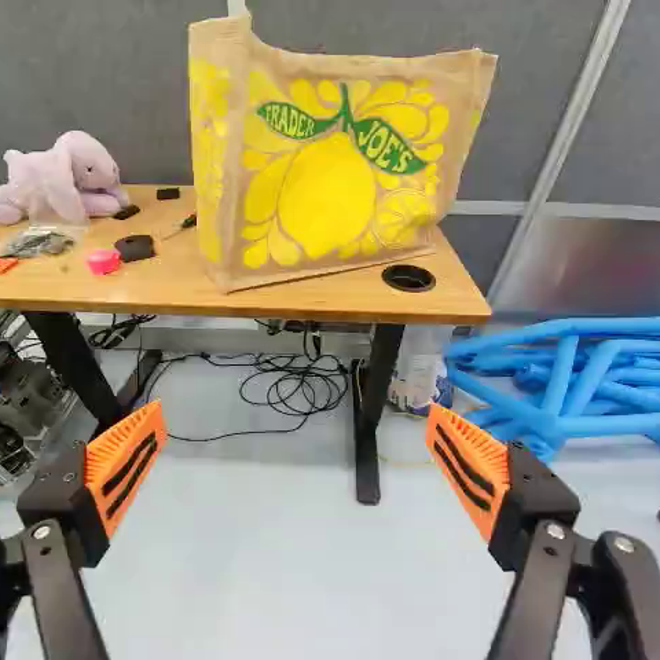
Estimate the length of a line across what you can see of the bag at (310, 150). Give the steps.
Actual span: about 45.1 cm
Endpoints: (192, 154), (469, 146)
Apparent span = sqrt((469 - 192)^2 + (154 - 146)^2) = 277 px
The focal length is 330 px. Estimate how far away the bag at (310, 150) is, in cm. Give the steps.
Depth = focal length * actual span / apparent span = 330 * 45.1 / 277 = 53.7 cm
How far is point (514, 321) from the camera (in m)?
1.353
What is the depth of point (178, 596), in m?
0.812
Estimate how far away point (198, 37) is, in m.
0.429
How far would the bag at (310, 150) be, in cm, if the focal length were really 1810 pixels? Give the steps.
Depth = focal length * actual span / apparent span = 1810 * 45.1 / 277 = 294.7 cm
